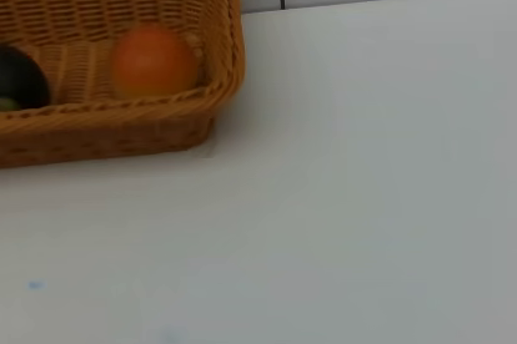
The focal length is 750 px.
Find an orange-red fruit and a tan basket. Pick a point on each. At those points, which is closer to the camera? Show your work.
Orange-red fruit: at (155, 64), depth ≈ 54.1 cm
Tan basket: at (63, 14), depth ≈ 62.9 cm
Comparison: 54.1 < 62.9
Closer: orange-red fruit
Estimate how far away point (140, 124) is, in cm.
49.9
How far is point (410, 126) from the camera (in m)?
0.56
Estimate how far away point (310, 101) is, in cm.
58.7
